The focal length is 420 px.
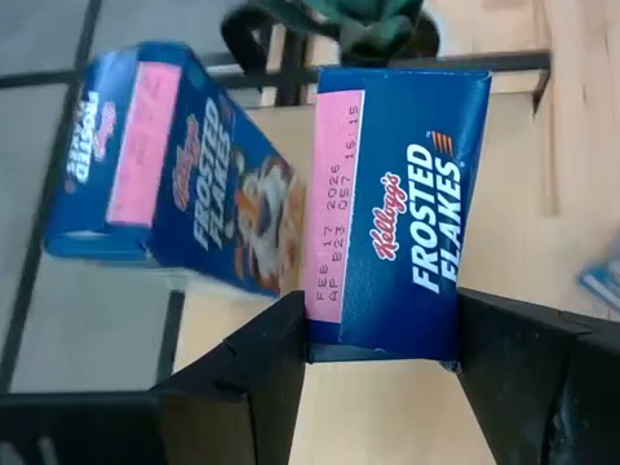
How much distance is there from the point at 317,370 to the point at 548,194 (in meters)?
0.261

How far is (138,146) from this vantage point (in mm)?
133

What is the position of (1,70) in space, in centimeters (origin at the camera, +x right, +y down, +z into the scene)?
(-138.4, -73.0, 195.9)

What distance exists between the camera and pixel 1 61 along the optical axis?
1976 mm

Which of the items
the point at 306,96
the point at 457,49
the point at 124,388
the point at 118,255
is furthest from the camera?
the point at 124,388

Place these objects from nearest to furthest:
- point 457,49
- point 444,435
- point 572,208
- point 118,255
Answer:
point 118,255 < point 444,435 < point 572,208 < point 457,49

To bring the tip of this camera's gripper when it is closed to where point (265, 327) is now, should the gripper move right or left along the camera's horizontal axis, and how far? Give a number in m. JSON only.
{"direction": "left", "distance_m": 0.025}

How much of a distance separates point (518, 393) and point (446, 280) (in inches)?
1.16

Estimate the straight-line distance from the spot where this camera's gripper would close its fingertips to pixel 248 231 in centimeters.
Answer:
9.1

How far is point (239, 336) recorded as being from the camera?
79 millimetres

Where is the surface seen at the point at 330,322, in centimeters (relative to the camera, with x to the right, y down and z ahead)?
(0.5, 2.0, 9.5)

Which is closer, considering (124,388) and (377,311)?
(377,311)

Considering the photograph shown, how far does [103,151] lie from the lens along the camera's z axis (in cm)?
13.4

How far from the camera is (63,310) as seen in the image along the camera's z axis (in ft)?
5.080

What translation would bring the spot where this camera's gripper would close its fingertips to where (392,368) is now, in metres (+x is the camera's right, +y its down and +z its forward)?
(0.025, 0.050, 0.103)

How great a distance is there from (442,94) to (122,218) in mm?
95

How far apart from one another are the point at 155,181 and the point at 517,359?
0.360ft

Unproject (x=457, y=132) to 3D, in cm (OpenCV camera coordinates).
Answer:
(3.3, -2.3, 9.2)

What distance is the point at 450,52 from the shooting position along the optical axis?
415mm

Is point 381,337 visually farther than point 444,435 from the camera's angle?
No

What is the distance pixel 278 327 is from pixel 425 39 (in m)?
0.342

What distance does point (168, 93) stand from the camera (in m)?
0.138

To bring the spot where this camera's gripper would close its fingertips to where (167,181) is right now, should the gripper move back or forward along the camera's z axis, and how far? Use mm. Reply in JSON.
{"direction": "forward", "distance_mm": 26}

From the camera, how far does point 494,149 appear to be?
0.744 feet

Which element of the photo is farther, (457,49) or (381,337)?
(457,49)

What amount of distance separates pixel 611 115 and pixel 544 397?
39.2cm

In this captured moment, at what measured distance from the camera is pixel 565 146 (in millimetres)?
355
